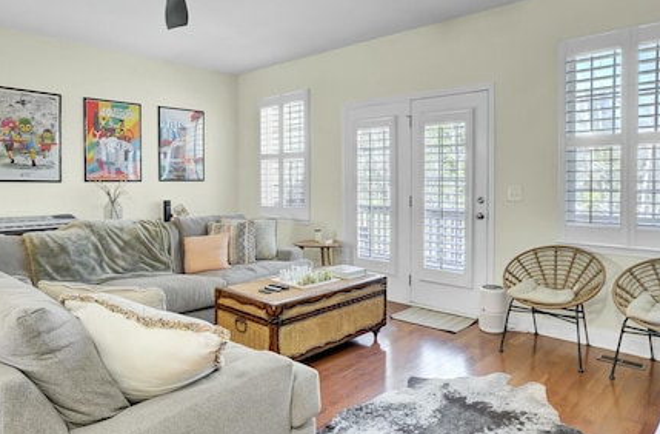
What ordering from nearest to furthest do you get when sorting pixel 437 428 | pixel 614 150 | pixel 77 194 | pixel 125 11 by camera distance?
pixel 437 428 < pixel 614 150 < pixel 125 11 < pixel 77 194

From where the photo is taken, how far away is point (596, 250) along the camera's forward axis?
3440mm

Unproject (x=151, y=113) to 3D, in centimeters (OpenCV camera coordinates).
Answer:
(-206, -121, 550)

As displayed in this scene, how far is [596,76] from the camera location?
3347 millimetres

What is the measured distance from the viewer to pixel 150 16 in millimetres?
4062

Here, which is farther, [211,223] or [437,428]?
[211,223]

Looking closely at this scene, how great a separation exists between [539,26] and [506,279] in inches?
78.5

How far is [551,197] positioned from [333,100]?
2554 millimetres

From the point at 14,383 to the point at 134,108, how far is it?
4629 millimetres

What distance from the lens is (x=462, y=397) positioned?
2.68 m

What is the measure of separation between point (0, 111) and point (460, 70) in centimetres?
425

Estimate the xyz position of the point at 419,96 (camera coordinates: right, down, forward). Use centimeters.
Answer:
(85, -115, 442)

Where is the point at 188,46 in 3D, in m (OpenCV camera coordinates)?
(-1.49, -1.79, 4.96)

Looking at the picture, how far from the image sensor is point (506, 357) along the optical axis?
10.9ft

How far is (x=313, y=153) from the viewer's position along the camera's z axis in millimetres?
5455

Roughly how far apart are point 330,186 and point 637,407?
348 cm

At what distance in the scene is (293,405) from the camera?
1.89 meters

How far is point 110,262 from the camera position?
154 inches

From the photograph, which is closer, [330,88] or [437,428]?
[437,428]

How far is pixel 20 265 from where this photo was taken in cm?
354

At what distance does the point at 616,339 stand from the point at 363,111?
3.01m

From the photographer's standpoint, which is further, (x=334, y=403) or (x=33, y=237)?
(x=33, y=237)

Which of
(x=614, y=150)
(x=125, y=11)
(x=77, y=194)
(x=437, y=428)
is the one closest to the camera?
(x=437, y=428)
